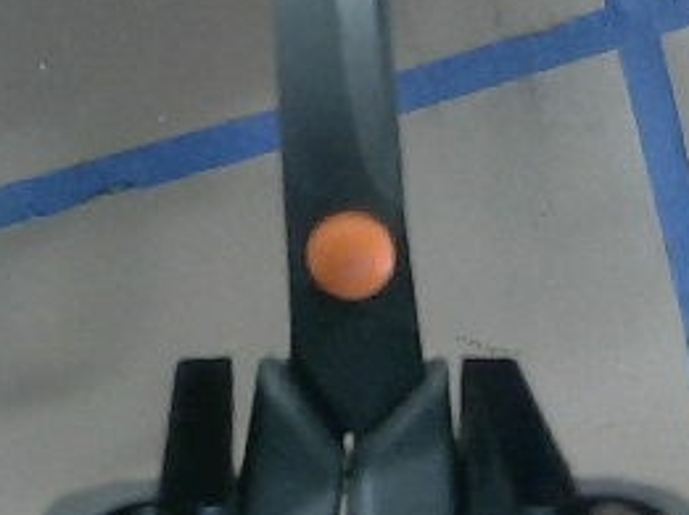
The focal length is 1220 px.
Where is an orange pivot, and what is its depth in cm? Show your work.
Pixel: (352, 249)
Edge pixels: (307, 256), (394, 256)
Apparent size = 394 - 307 = 87 px
Actual size ≈ 1.0 cm
Depth = focal length * actual size / apparent size = 1220 * 1.0 / 87 = 14.0 cm
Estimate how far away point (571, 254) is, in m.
0.289
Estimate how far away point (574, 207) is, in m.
0.287
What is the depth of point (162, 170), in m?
0.284
